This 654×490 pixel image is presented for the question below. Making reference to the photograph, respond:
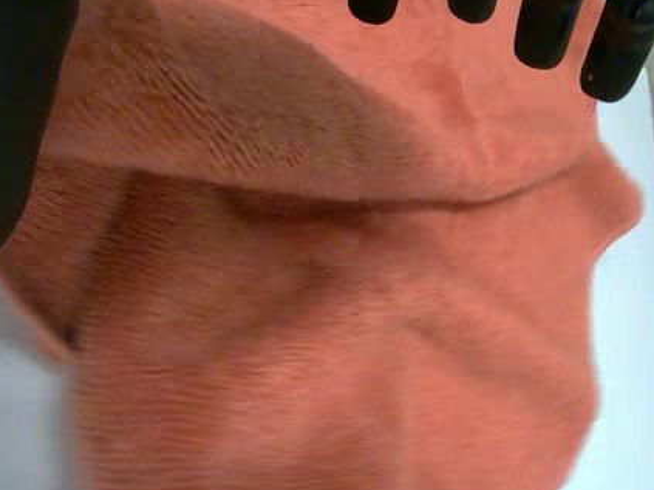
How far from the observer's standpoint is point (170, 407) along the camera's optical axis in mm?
168

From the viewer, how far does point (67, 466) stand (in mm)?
158

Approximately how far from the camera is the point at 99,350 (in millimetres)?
164

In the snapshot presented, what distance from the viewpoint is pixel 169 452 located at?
16.6 cm

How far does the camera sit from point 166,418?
0.167 metres

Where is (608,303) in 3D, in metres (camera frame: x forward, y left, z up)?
(0.428, -0.202, -0.042)

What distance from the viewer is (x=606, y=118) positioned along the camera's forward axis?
50.4 cm

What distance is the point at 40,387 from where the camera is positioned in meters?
0.157

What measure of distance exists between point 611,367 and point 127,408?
35.4 cm

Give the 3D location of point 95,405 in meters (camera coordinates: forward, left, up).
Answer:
(0.162, 0.060, -0.042)

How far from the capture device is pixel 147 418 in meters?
0.165

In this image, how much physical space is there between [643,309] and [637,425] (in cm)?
10.1

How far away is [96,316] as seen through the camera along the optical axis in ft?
0.542

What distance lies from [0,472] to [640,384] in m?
0.440

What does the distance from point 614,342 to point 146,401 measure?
0.363 metres

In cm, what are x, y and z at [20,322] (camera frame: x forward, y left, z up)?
(15.7, 7.7, -1.9)
